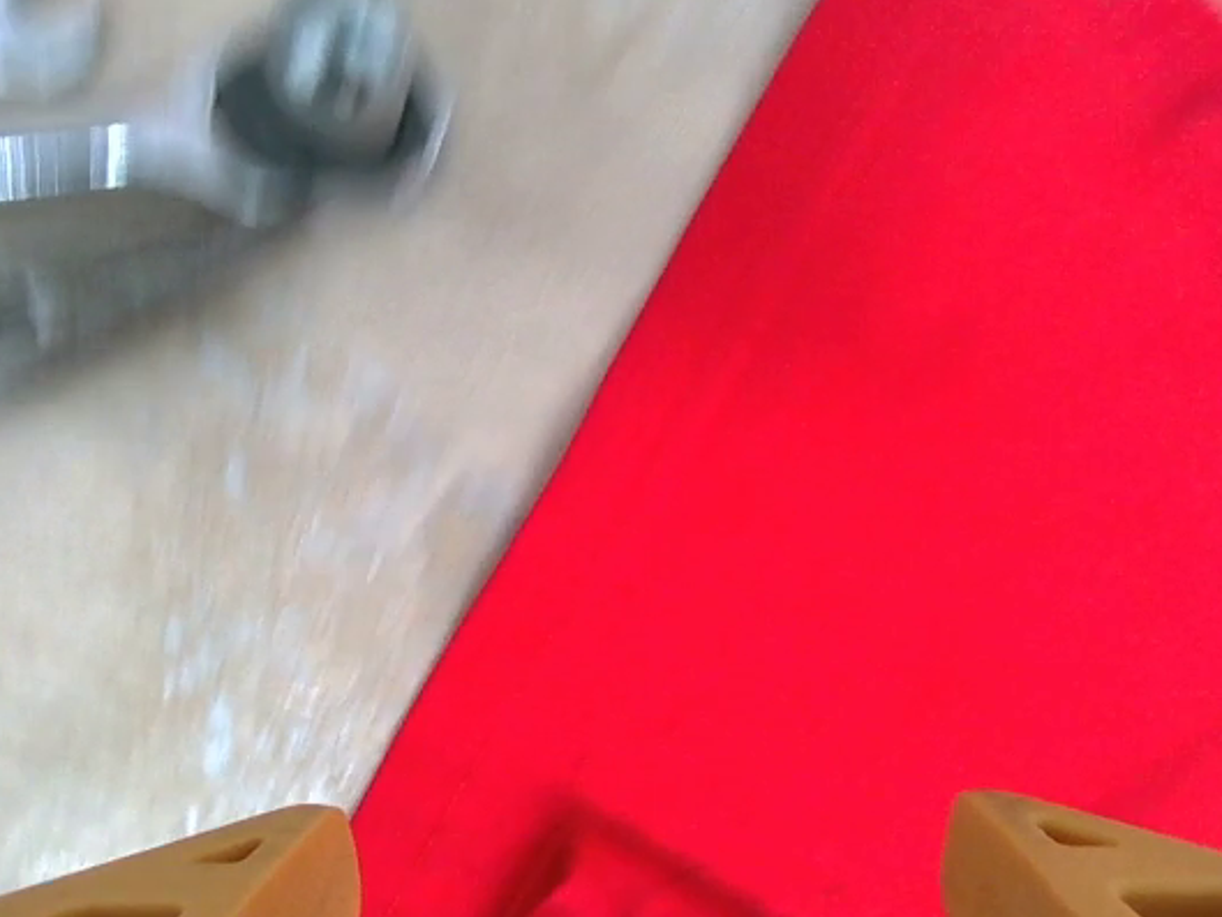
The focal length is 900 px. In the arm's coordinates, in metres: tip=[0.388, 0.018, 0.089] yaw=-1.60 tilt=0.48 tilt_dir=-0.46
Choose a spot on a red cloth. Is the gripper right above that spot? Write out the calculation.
Red cloth: at (971, 474)
Going straight down, the gripper lands at: (561, 693)
Error right in the picture ~ 0.078 m
Error up in the picture ~ 0.039 m
Picture right, in the arm's axes = (cos(yaw), sin(yaw)) = (cos(-1.60), sin(-1.60)) = (-0.029, -1.000)
Picture up, in the arm's axes = (-sin(yaw), cos(yaw)) = (1.000, -0.029)
Move = error right * picture right + error up * picture up = 0.078 * (-0.029, -1.000) + 0.039 * (1.000, -0.029) = (0.037, -0.079) m
Target = tip + move = (0.388, 0.018) + (0.037, -0.079) = (0.425, -0.061) m
Length of the move = sqrt(0.037**2 + (-0.079)**2) = 0.087 m
Lined up (within 0.02 m)? 0.087 >= 0.02, so no
